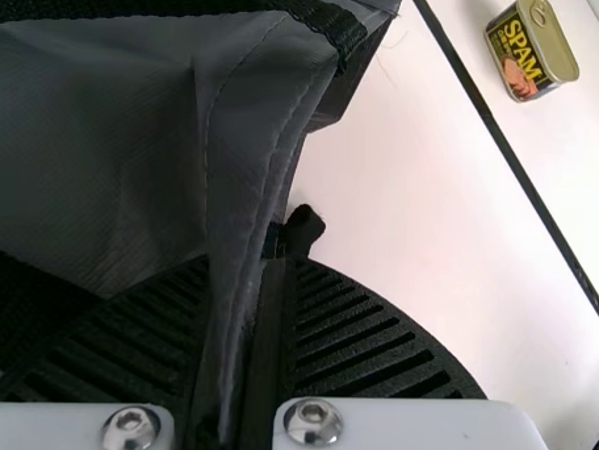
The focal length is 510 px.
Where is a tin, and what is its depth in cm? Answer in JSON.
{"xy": [532, 46], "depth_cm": 45.9}
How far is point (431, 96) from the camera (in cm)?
43.4
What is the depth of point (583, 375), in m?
0.449
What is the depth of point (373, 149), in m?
0.388
